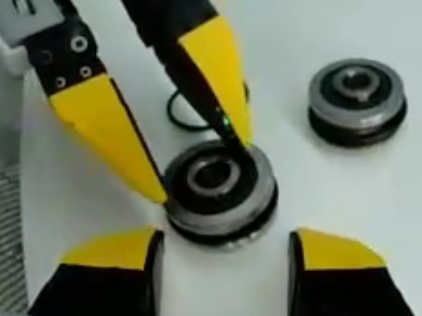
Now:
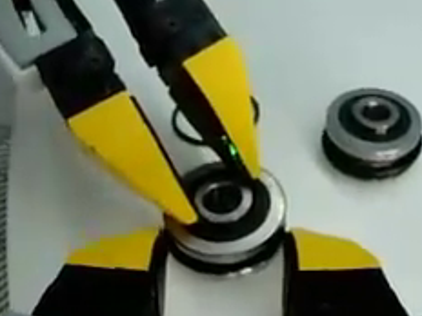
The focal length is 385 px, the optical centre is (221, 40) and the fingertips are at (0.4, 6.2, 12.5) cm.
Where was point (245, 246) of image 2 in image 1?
[237, 216]
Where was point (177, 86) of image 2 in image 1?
[172, 64]
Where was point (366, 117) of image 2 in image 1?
[347, 86]
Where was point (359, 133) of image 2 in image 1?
[341, 103]
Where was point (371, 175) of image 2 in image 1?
[357, 142]
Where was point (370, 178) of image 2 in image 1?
[356, 146]
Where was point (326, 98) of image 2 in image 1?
[310, 73]
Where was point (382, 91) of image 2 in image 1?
[364, 61]
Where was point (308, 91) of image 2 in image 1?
[294, 67]
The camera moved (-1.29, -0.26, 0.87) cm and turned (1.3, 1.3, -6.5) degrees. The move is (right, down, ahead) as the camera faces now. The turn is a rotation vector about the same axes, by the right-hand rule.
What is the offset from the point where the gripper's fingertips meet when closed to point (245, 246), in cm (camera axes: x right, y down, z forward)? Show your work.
In image 1: (237, 216)
Lens distortion: too large to triangulate
Estimated depth ≈ 10.7 cm
Right of the camera ≈ 0.8 cm
Down from the camera ≈ 6.4 cm
From the fingertips = (right, down, depth) - fingertips = (0.8, 6.4, 10.7) - (0.4, 6.2, 12.5) = (0.4, 0.2, -1.8) cm
Between the fingers? yes
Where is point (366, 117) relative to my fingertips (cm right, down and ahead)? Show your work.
In image 1: (347, 86)
Lens distortion: too large to triangulate
Estimated depth ≈ 15.1 cm
Right of the camera ≈ 6.1 cm
Down from the camera ≈ 3.2 cm
From the fingertips = (right, down, depth) - fingertips = (6.1, 3.2, 15.1) - (0.4, 6.2, 12.5) = (5.7, -3.0, 2.6) cm
Between the fingers? no
